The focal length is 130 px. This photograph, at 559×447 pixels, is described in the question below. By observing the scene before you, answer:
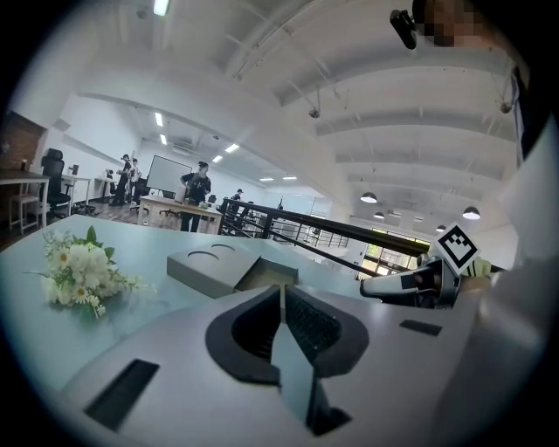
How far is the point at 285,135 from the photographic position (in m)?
2.942

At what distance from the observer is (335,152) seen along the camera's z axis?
4130mm

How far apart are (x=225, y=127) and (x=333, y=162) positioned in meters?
3.862

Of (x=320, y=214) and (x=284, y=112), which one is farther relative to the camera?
(x=320, y=214)

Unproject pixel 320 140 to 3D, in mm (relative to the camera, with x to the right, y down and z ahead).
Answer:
(1284, -2586, 3683)

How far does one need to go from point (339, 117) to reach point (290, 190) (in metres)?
3.537

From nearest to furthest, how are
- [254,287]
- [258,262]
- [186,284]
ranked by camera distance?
[186,284] < [254,287] < [258,262]

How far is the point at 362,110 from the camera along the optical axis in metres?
2.178

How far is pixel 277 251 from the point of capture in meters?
0.741

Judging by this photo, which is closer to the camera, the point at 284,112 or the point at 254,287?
the point at 254,287

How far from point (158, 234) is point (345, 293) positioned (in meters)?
0.773

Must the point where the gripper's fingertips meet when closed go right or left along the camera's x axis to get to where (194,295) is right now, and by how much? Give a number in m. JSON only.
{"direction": "left", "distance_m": 0.187}

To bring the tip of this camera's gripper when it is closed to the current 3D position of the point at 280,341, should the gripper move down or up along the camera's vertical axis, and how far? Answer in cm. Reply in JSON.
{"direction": "down", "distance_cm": 15.1}

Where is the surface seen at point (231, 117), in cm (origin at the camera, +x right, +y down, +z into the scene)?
(-94.3, -202.5, 205.1)

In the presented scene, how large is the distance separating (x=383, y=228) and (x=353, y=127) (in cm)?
452.5

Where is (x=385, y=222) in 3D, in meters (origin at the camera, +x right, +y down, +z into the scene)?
(4.760, -0.026, 5.052)

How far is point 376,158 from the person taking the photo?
136.52 inches

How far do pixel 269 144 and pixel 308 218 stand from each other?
253.4cm

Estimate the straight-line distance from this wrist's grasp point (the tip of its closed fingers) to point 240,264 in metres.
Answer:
0.262

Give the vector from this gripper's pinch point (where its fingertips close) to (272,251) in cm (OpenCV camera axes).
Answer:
(-4.9, 10.5, 61.8)

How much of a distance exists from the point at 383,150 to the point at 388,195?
8.169 feet

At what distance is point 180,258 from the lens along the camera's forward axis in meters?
0.258

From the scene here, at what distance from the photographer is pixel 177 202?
1.848 m

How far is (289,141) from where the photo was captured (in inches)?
121.38

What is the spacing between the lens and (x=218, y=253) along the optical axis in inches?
14.46

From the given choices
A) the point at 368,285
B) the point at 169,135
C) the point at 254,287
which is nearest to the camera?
the point at 368,285
